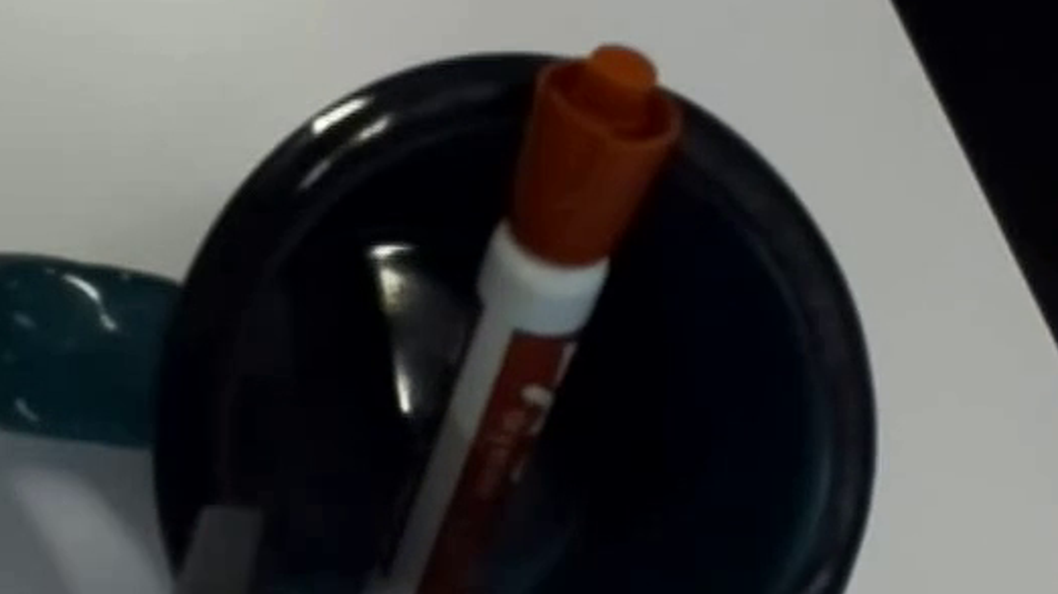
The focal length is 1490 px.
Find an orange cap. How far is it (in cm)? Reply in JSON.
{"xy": [600, 130], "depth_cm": 18.6}
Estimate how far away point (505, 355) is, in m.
0.212
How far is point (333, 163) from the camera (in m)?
0.197
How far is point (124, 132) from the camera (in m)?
0.275
